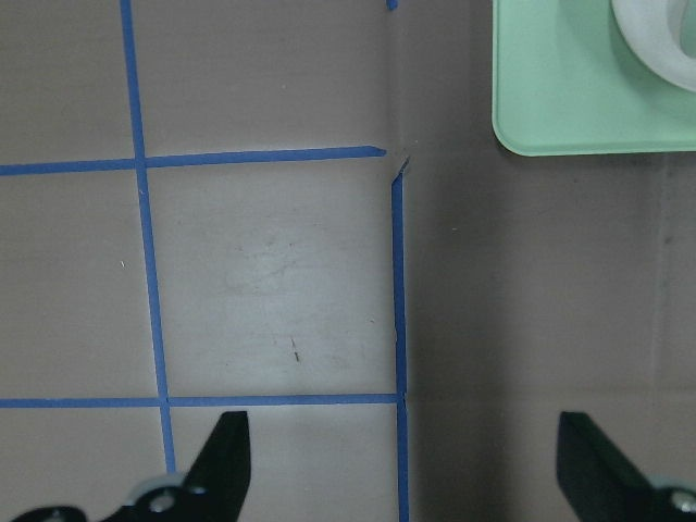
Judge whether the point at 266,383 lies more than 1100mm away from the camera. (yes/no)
No
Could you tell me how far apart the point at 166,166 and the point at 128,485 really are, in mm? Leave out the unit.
332
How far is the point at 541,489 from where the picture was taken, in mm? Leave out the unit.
499
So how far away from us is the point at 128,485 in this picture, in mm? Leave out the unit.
522
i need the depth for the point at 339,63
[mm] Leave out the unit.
453
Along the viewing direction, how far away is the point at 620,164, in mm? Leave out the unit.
453
